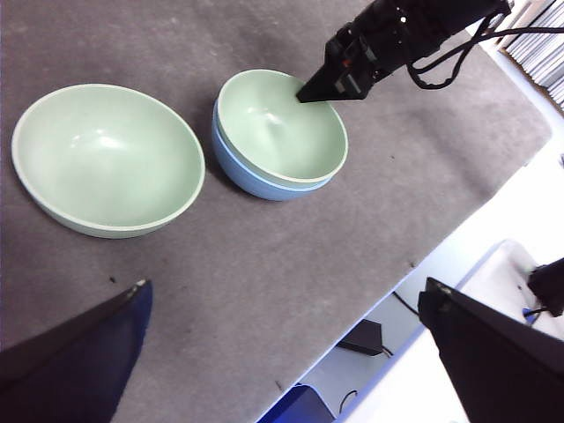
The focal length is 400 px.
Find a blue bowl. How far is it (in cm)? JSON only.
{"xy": [240, 174], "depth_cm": 37.1}
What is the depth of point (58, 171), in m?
0.332
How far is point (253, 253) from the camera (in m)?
0.386
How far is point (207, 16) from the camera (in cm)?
53.3
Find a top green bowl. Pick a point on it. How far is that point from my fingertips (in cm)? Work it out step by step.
Where the fingertips would meet: pixel (288, 292), depth ≈ 13.3 cm
Top green bowl: pixel (293, 140), depth ≈ 46.0 cm
Ahead = object depth - fingertip depth = 46.0 - 13.3 = 32.7 cm
Right of the fingertips ≈ 0.5 cm
Down from the fingertips ≈ -10.9 cm
Distance = √(ahead² + right² + down²) = √(32.7² + 0.5² + (-10.9)²) = 34.5 cm
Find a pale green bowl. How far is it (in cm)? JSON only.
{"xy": [108, 160], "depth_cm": 36.1}
